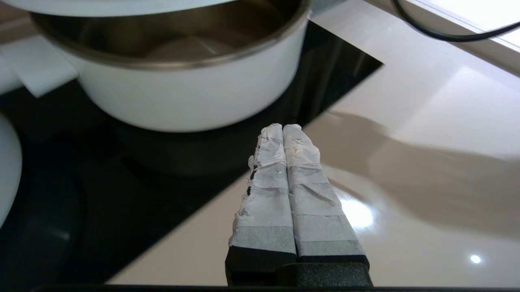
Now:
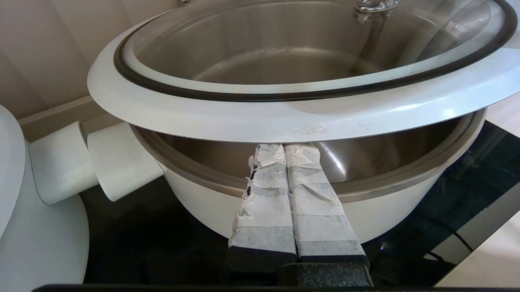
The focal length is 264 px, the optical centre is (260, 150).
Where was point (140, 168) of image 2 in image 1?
[56, 70]
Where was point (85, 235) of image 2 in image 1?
[17, 136]
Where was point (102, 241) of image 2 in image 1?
[35, 141]
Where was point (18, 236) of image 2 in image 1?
out of view
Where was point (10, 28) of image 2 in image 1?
out of view
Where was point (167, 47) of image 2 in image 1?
out of view
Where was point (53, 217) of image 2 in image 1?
out of view
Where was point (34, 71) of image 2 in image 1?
out of view
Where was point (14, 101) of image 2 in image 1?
out of view
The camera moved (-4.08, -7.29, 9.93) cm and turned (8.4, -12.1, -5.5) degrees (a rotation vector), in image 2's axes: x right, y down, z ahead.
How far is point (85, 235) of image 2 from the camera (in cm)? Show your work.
In image 1: (17, 136)
Lens distortion: small
With the camera's turn undone = (17, 136) rotated by (-8.4, 12.1, 5.5) degrees = (105, 157)
Parallax in y = 157 - 235 = -78 px
Pixels from centre = 157 - 150 = 7 px
Depth = (focal length * move down - pixels from centre * move ahead) / parallax = (264 * (-7.29) - 7 * 9.93) / (-78) = (-1924.56 - 69.51) / (-78) = -1994.07 / (-78) = 25.6 cm
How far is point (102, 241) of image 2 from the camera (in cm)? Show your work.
In image 1: (35, 141)
Lens distortion: small
With the camera's turn undone = (35, 141) rotated by (-8.4, 12.1, 5.5) degrees = (117, 162)
Parallax in y = 162 - 241 = -79 px
Pixels from centre = 162 - 150 = 12 px
Depth = (focal length * move down - pixels from centre * move ahead) / parallax = (264 * (-7.29) - 12 * 9.93) / (-79) = (-1924.56 - 119.16) / (-79) = -2043.72 / (-79) = 25.9 cm
